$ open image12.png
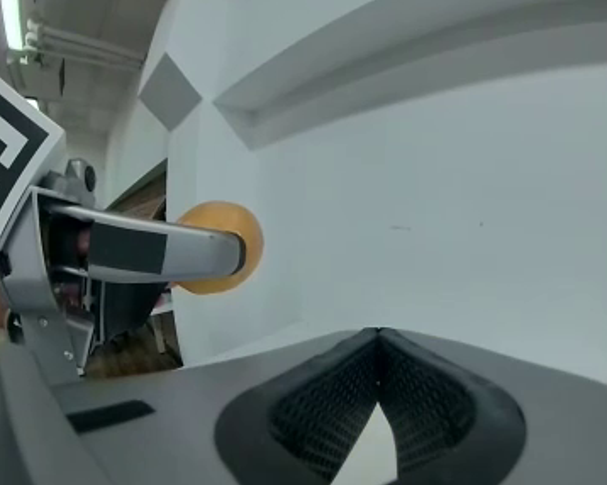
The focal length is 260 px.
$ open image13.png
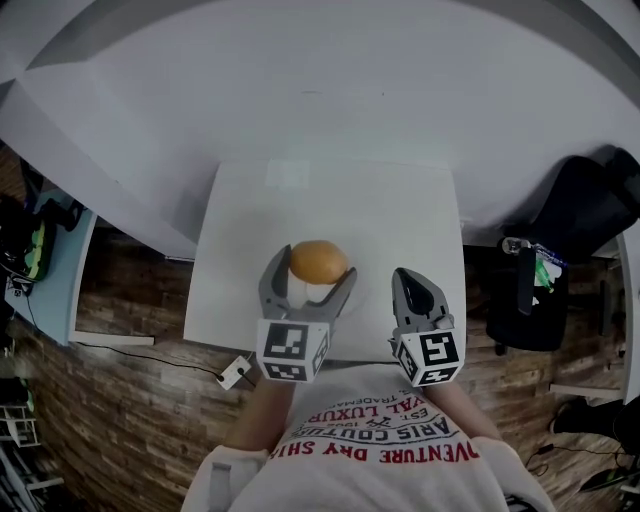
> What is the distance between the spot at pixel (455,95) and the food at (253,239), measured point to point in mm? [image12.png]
481
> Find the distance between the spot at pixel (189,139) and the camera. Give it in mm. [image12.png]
897
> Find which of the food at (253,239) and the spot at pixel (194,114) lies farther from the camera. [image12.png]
spot at pixel (194,114)
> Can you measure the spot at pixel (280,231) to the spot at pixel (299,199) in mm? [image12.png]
132
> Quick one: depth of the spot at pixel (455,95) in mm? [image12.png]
390
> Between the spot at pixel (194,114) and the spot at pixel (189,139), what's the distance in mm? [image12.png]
91
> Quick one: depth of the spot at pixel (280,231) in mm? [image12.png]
828
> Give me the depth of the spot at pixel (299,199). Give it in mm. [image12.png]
749
